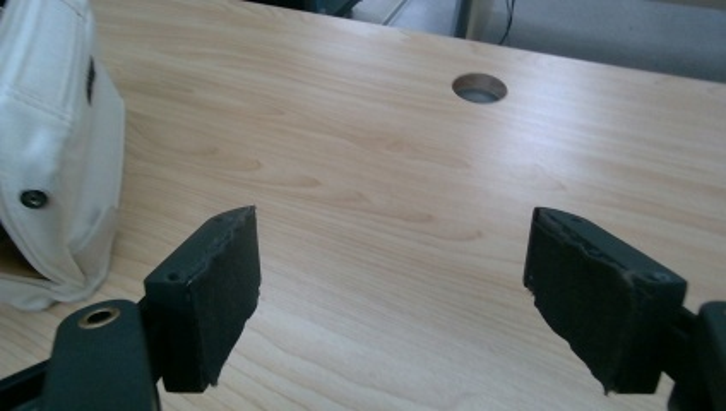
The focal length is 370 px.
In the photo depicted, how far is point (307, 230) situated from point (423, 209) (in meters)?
0.079

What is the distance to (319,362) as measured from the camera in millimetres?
192

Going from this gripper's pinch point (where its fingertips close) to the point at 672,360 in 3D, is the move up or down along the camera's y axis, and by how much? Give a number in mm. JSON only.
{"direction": "down", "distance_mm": 20}

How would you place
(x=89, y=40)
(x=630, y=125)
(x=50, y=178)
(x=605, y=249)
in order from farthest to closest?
1. (x=630, y=125)
2. (x=89, y=40)
3. (x=50, y=178)
4. (x=605, y=249)

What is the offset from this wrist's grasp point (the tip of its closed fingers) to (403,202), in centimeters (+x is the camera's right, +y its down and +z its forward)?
(1.9, -0.8, 14.4)

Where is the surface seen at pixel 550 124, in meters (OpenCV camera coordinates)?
(0.155, -0.067, 0.306)

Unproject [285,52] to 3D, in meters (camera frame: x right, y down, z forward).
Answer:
(-0.081, -0.161, 0.390)

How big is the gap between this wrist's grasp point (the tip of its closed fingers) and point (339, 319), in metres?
0.111

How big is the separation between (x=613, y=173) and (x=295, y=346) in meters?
0.250

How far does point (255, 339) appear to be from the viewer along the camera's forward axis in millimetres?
200

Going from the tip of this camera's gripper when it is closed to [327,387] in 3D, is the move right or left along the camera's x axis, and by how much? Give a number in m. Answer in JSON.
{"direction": "left", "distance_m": 0.026}

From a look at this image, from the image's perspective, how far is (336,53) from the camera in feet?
1.265

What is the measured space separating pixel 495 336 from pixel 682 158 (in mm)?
215

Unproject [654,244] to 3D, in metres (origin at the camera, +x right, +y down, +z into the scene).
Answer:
(0.183, 0.024, 0.231)

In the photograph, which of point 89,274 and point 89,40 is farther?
point 89,40

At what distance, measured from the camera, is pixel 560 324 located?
0.081 m

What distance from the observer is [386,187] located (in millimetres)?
266

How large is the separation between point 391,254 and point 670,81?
12.61 inches

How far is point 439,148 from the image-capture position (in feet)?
0.953

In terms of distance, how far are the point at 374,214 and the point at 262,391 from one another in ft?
0.404

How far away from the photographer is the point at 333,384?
7.26 inches

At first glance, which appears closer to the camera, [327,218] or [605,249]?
[605,249]

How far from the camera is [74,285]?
204mm

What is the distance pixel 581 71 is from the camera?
354 millimetres

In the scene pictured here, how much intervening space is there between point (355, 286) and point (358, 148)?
0.119 metres

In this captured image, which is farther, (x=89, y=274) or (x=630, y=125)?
(x=630, y=125)

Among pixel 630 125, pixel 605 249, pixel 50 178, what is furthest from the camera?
pixel 630 125
